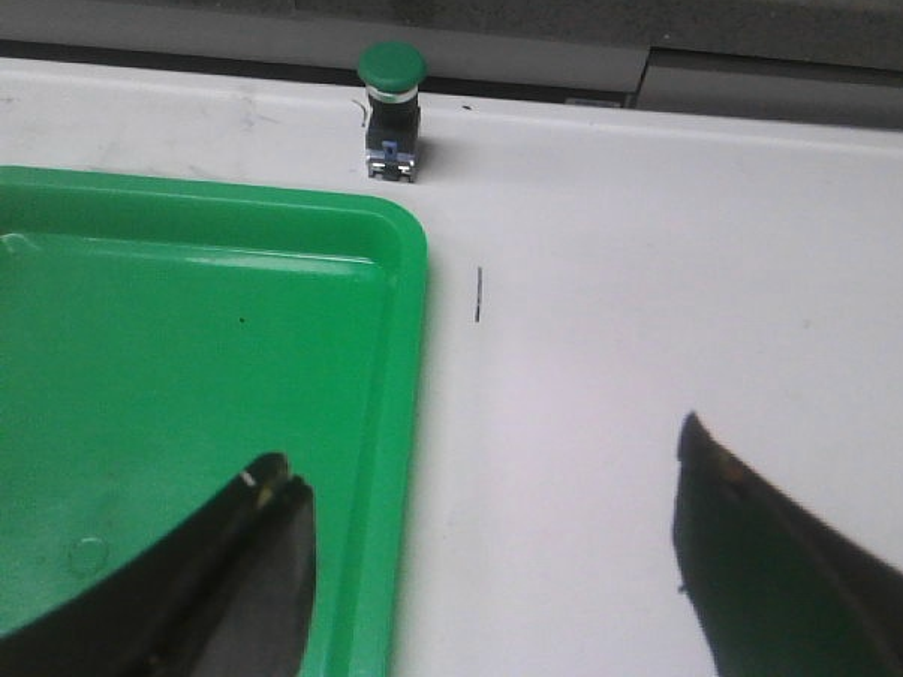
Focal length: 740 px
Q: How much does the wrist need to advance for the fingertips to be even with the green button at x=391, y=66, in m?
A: About 0.325 m, forward only.
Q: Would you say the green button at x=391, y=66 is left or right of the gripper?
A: From what I can see, left.
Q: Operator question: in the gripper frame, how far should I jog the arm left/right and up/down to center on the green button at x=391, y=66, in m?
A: Move 0.051 m left and 0.049 m up.
